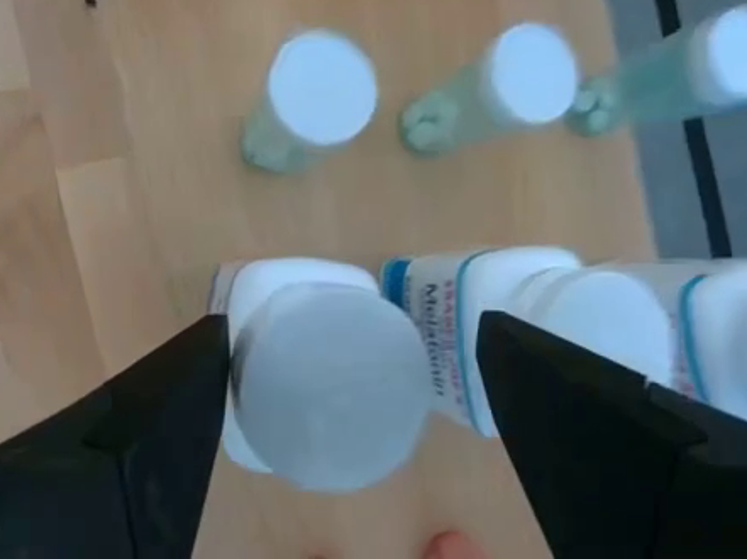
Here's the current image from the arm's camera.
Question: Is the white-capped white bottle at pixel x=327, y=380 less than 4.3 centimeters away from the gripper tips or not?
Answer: yes

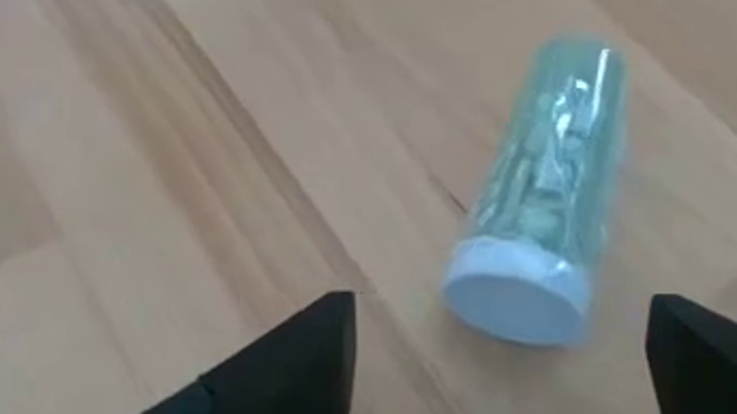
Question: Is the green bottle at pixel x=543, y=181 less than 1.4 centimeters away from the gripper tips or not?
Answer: no

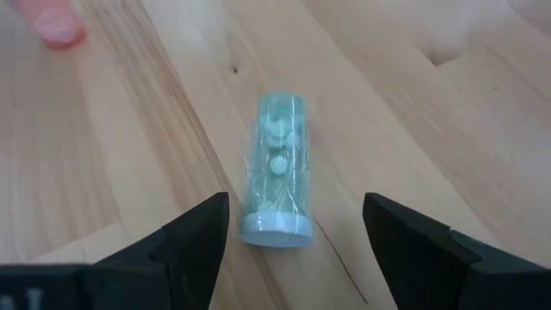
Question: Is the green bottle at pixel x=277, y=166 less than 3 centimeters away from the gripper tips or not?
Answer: yes

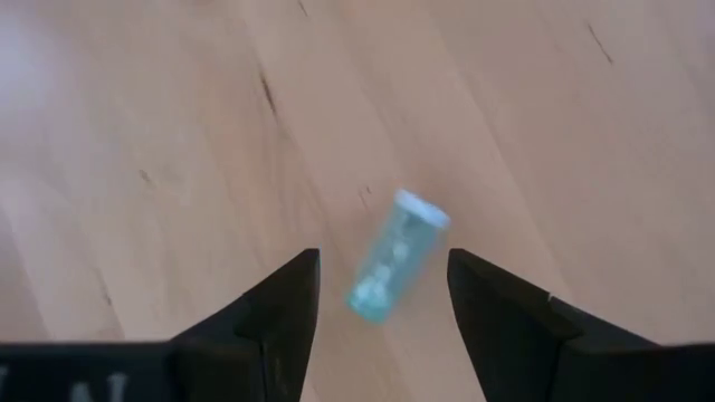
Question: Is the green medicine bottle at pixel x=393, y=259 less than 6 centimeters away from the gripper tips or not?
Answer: no

